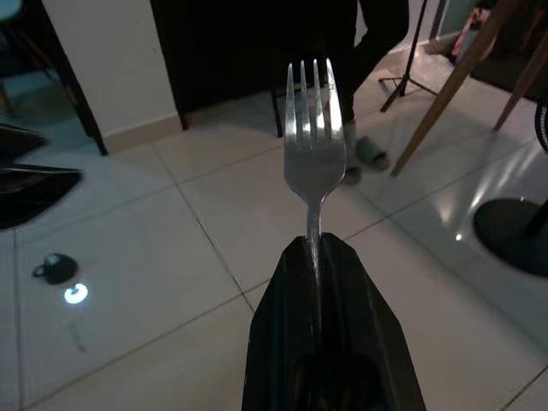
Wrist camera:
Give a pixel on a silver fork, and its distance along the optical axis in m.
column 314, row 141, 0.13 meters
Distance of the point at column 529, row 292 from the lens? No need to be exact.
Around 0.89 meters
